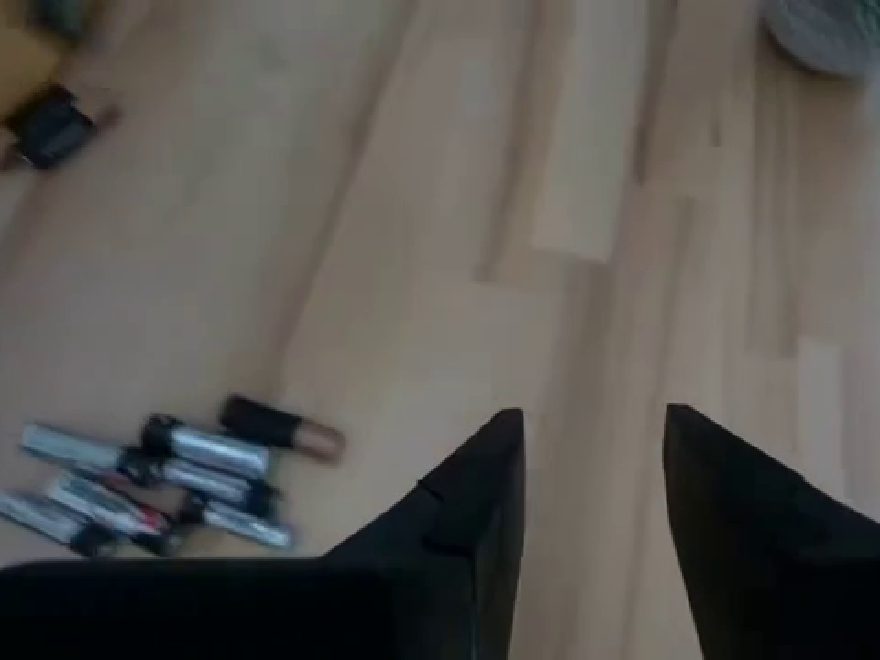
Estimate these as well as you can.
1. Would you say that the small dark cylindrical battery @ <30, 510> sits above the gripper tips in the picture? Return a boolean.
false
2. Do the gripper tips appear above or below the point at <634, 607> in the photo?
above
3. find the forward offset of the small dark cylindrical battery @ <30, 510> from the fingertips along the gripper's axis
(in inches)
3.2 in
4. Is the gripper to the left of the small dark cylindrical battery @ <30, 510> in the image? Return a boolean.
false
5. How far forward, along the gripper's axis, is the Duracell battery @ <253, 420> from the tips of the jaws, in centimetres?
11.1 cm
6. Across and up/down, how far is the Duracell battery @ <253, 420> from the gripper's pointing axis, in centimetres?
left 11.8 cm / down 5.9 cm
